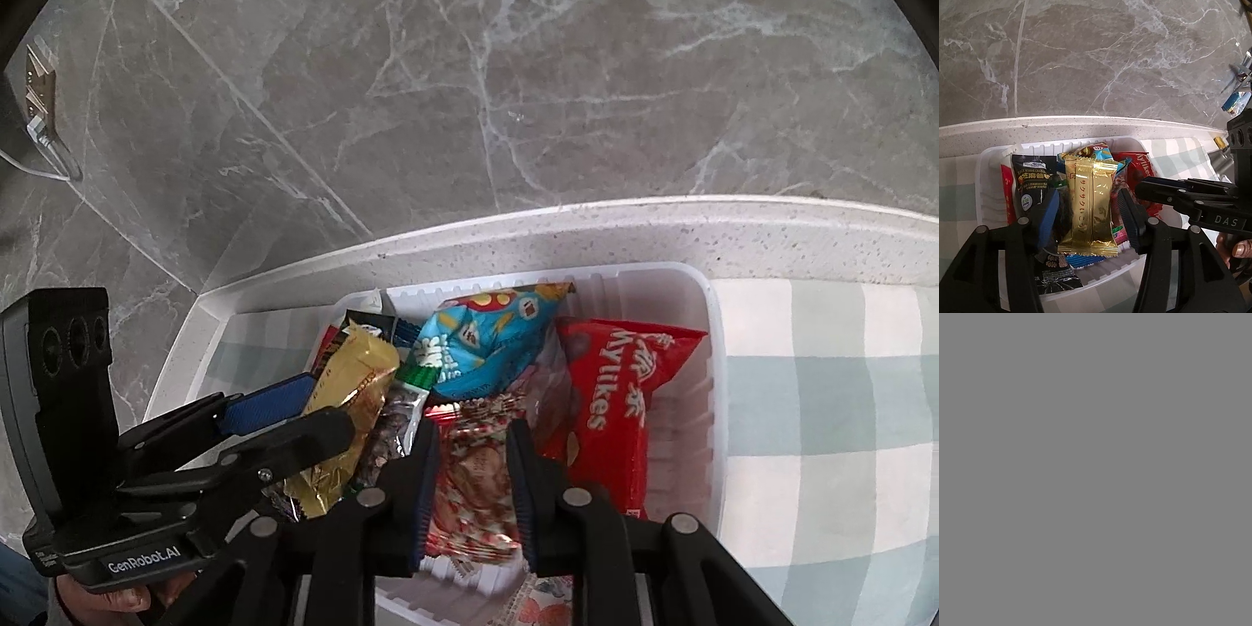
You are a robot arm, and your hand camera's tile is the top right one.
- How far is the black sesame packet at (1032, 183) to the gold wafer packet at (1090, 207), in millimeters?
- 59 millimeters
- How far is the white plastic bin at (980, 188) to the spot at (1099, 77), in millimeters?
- 202 millimeters
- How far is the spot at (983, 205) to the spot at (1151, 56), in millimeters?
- 286 millimeters
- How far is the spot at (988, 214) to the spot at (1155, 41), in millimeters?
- 300 millimeters
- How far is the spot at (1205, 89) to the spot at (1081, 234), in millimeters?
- 392 millimeters
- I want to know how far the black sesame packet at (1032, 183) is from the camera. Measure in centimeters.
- 13.2 centimeters
